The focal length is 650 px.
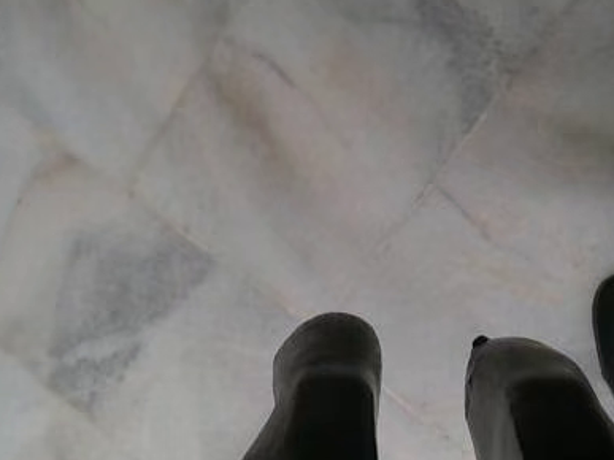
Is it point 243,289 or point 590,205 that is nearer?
point 590,205

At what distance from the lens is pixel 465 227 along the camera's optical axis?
0.63 m

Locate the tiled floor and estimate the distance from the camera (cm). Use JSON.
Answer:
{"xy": [172, 143], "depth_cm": 73.9}

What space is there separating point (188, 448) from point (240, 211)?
270mm

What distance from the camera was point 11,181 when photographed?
82.0 cm

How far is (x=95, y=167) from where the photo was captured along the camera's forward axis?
0.77 meters

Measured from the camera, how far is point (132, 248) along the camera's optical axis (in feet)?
2.47

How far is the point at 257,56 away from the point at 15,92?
32.3 cm

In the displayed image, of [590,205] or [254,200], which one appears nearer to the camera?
[590,205]

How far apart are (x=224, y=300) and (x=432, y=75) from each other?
12.59 inches

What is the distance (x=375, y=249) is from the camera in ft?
2.16

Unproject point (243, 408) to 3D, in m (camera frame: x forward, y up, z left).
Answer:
(0.698, -0.194, 0.068)

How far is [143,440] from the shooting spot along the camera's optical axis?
73.8 centimetres

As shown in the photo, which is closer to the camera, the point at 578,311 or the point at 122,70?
the point at 578,311

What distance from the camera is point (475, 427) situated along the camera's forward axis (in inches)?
3.54

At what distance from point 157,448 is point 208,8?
487 mm

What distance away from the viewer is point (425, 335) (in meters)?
0.64

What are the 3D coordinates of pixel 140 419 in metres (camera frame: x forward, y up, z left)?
(0.740, -0.216, 0.189)
